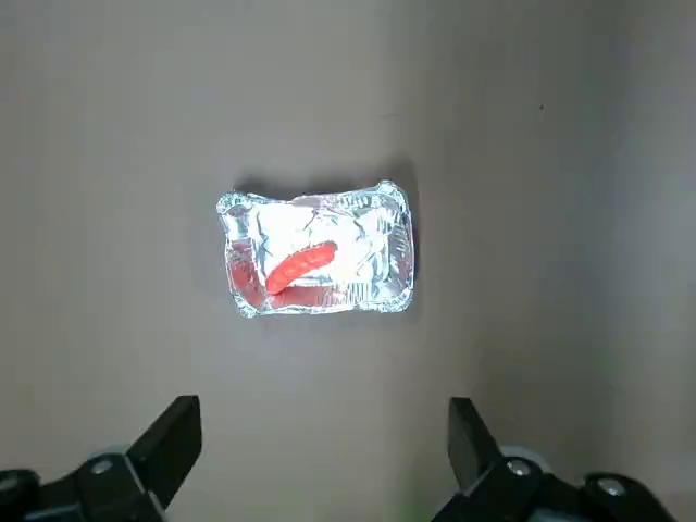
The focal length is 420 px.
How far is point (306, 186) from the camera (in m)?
0.527
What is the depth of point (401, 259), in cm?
52.2
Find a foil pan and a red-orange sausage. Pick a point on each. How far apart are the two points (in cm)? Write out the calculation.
Foil pan: pixel (368, 276), depth ≈ 54.0 cm
Red-orange sausage: pixel (302, 261), depth ≈ 53.2 cm
Offset in the image plane ≈ 8.5 cm
Depth offset = 54.0 − 53.2 = 0.8 cm
Distance = √(offset in the image plane² + depth offset²) = √(8.5² + 0.8²) = 8.5 cm
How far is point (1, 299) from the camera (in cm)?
56.8
